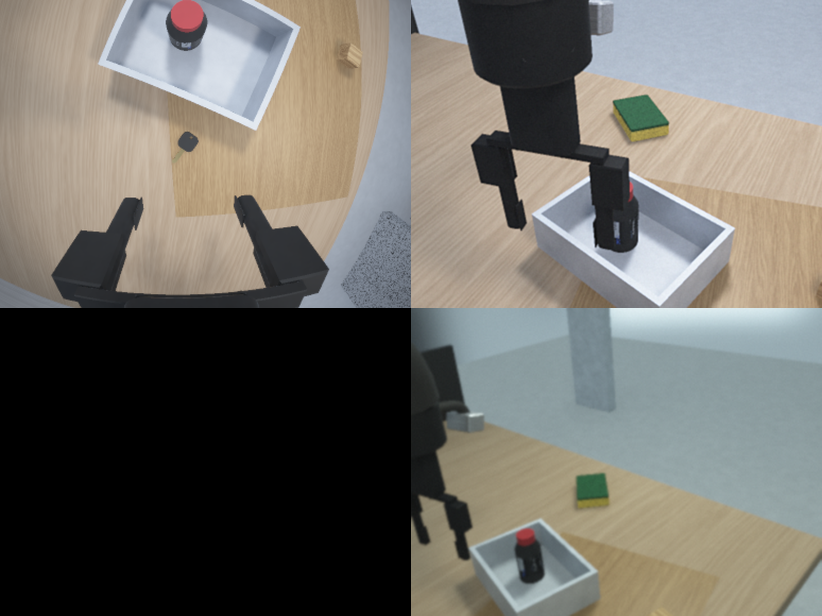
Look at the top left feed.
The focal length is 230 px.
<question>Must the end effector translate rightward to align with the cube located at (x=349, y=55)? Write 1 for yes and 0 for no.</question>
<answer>1</answer>
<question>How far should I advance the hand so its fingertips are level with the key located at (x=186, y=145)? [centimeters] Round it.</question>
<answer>15 cm</answer>
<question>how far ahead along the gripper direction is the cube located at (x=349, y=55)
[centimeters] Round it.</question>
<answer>13 cm</answer>
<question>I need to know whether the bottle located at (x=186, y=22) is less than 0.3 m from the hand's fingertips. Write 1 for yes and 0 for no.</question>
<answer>1</answer>
